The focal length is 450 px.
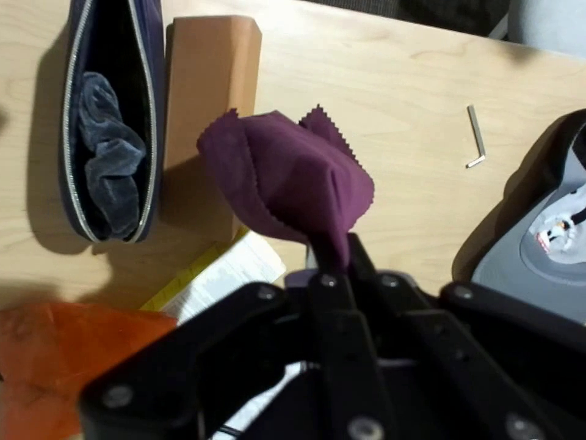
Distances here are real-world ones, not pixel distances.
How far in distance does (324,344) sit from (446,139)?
0.400 m

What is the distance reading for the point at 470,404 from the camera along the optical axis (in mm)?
78

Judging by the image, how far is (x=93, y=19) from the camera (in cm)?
21.6

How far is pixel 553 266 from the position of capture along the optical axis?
1.749 feet

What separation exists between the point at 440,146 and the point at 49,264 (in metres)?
0.374

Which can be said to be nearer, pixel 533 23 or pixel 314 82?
pixel 314 82

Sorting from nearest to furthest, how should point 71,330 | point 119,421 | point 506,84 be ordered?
point 119,421
point 71,330
point 506,84

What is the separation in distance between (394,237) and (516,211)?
145 mm

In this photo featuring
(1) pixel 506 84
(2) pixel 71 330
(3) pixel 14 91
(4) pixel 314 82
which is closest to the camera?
(3) pixel 14 91

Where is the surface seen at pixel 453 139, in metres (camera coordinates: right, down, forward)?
(0.157, -0.079, 0.455)

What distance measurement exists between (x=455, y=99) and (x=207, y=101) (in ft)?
0.825

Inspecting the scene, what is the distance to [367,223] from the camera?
1.470 ft

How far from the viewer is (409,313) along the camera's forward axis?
107 mm

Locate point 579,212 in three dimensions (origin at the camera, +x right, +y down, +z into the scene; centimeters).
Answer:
(31.2, -0.8, 51.7)

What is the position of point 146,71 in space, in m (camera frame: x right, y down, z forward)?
(-0.077, -0.078, 0.229)

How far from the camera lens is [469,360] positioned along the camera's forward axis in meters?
0.091

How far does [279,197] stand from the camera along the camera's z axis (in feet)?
0.537

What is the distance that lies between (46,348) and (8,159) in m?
0.149

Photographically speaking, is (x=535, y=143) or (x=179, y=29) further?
(x=535, y=143)

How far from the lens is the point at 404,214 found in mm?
460

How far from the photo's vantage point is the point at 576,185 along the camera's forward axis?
1.497 ft

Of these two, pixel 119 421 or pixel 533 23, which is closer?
pixel 119 421

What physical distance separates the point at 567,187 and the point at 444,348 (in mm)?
434
